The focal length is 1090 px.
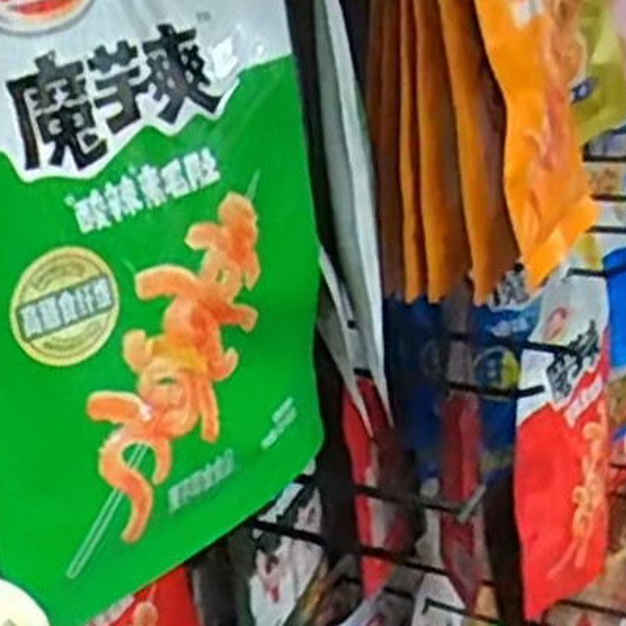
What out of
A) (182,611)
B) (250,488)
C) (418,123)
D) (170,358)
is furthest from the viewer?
(182,611)

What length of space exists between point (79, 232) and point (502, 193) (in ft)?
0.923

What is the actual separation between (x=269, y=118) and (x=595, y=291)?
18.09 inches

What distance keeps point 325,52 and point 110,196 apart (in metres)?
0.249

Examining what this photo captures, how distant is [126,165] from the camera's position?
0.361m

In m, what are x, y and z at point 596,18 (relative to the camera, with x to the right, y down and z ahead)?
(0.206, -0.215, 0.809)

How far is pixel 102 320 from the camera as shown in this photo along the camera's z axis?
1.178 feet

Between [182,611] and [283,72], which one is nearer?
[283,72]

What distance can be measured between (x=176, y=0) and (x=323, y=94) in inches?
8.52

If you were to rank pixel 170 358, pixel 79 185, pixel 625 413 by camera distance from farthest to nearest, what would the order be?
pixel 625 413 > pixel 170 358 > pixel 79 185

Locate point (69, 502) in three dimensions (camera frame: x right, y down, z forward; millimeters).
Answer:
(-83, 65, 371)

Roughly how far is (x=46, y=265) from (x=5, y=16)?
0.252ft

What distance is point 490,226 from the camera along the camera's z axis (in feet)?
1.907

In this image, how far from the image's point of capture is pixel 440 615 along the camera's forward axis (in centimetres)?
94.1

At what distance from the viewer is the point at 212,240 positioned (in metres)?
0.392

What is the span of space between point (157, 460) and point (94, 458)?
27 mm

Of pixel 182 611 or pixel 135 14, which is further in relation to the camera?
pixel 182 611

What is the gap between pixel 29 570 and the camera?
36.5 centimetres

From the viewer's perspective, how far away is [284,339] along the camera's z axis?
1.457 feet

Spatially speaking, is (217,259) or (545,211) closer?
(217,259)

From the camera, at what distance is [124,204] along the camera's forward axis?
14.24 inches

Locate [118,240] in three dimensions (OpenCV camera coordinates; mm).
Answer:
(-65, -24, 361)

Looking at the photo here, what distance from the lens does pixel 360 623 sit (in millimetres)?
946
